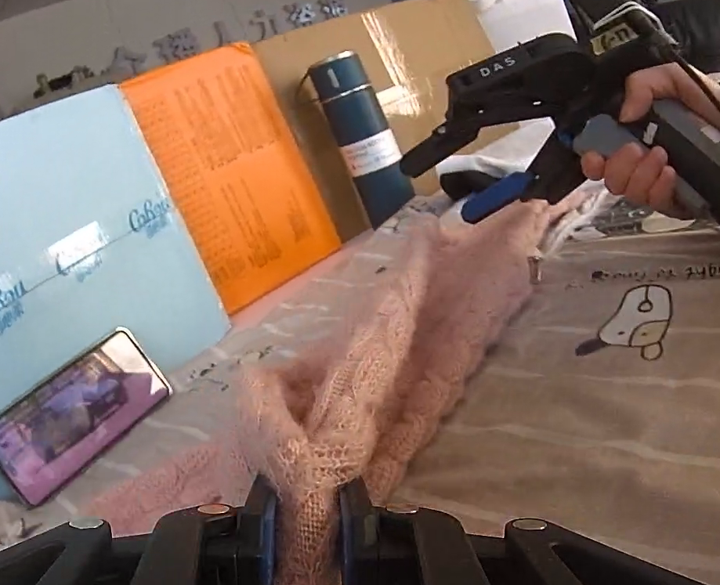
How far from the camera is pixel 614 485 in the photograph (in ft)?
0.617

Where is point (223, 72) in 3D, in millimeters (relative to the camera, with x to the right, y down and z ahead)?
(-152, -256, 629)

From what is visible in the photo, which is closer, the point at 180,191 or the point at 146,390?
the point at 146,390

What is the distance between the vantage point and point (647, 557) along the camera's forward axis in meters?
0.155

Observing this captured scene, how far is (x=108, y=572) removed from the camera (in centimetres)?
8.2

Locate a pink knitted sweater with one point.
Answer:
[414,343]

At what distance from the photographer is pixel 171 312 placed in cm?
51.6

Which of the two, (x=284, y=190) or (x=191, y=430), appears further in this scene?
(x=284, y=190)

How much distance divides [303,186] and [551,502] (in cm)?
55.3

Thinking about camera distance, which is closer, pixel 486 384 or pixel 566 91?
pixel 486 384

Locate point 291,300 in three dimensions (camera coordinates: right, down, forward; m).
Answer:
(-0.067, 0.008, 0.572)

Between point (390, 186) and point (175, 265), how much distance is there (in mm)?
278

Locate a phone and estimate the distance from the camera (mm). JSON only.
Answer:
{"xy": [74, 429], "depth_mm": 395}

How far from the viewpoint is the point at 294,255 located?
2.244 ft

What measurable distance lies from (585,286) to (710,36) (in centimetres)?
176.8

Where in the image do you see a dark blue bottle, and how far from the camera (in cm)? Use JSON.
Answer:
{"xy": [360, 147], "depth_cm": 66.7}

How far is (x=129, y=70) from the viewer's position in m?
4.110

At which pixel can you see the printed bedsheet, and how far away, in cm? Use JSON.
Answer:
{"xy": [704, 398], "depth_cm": 20.9}

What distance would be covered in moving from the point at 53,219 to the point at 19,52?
414.5cm

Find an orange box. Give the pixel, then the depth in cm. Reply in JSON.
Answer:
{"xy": [234, 171], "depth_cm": 63.8}

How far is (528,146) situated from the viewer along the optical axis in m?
0.677

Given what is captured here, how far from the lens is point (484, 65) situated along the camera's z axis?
0.309 m
